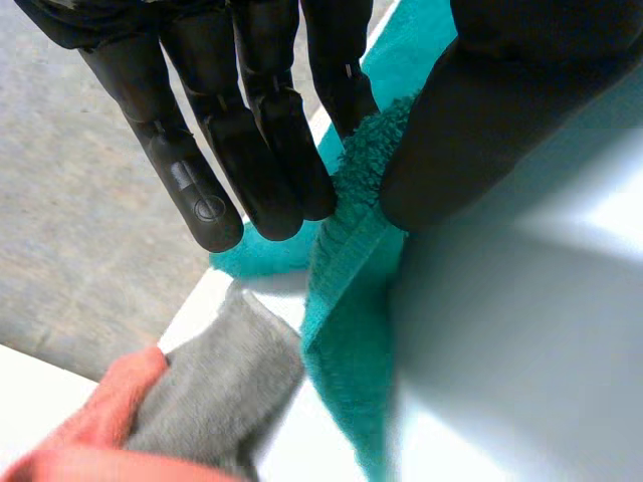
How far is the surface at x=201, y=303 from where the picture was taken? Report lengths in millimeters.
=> 514 mm
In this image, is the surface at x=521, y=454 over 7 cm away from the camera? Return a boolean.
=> true
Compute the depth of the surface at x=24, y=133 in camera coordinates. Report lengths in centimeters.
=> 49.5 cm
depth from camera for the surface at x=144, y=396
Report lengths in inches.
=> 9.9 in
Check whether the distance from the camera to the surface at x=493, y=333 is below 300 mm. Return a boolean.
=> true
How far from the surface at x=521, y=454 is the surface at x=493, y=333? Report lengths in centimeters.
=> 4.0 cm
